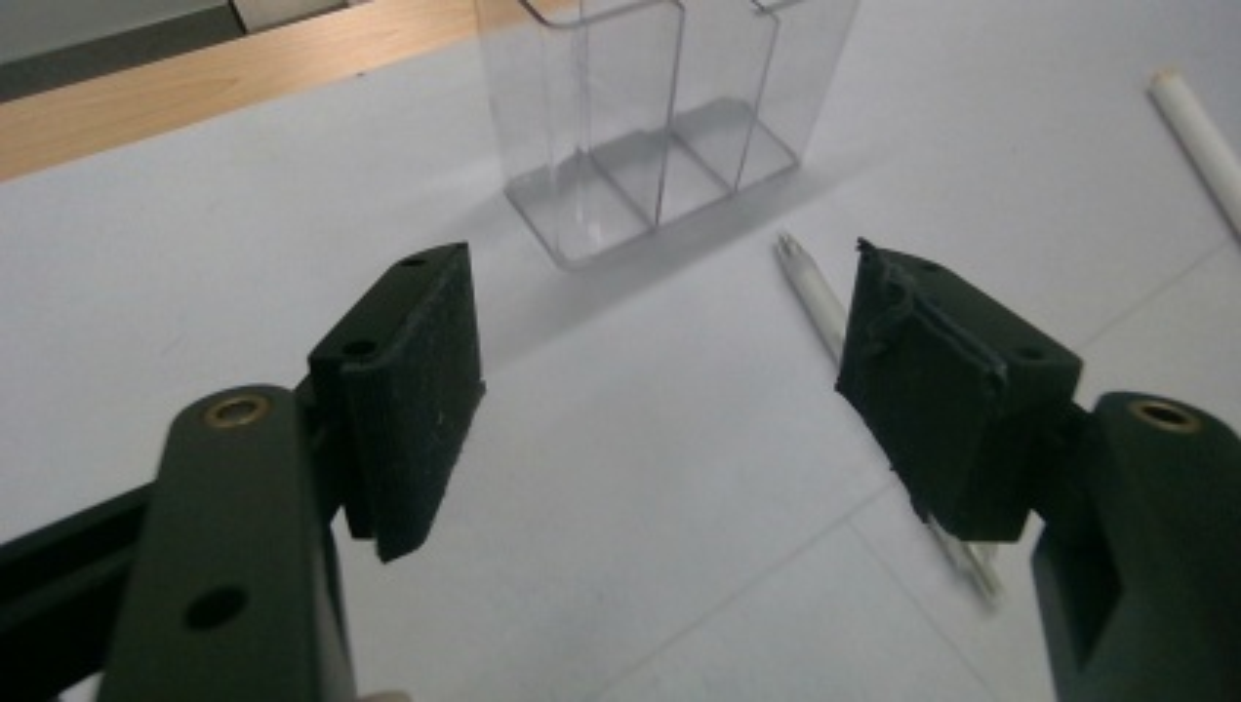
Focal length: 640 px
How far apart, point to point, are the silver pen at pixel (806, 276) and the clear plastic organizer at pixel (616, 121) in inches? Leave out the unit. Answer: 3.8
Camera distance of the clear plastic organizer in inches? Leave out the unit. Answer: 8.2
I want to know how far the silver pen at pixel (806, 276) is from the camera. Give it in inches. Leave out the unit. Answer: 9.8
